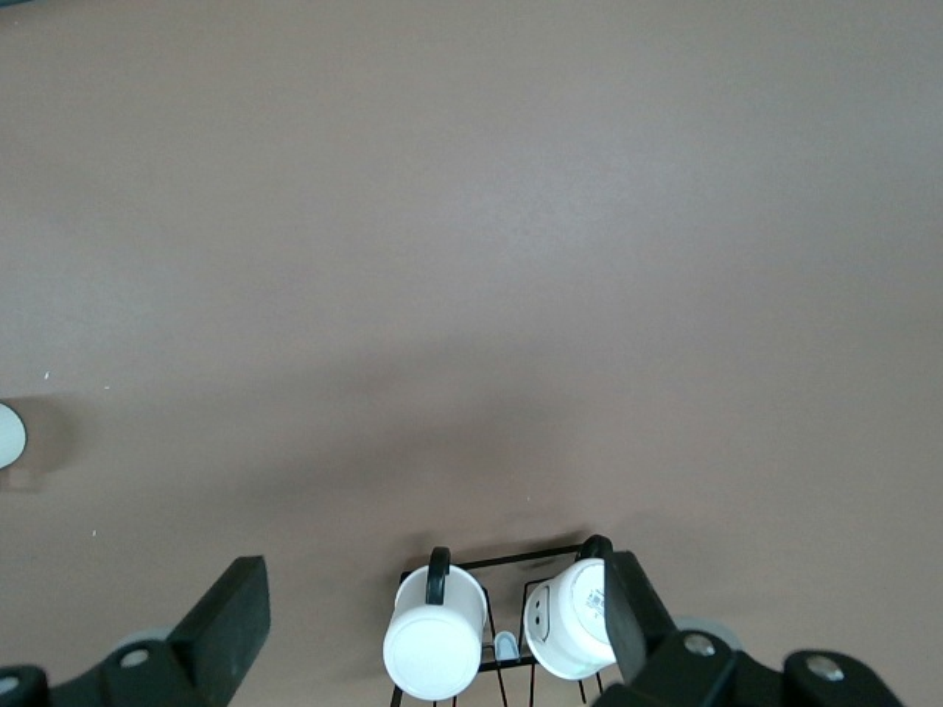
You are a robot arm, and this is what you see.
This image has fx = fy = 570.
How far away is the cup at column 439, row 611 from the hand's fingertips, in millimeters? Leave out the unit.
385
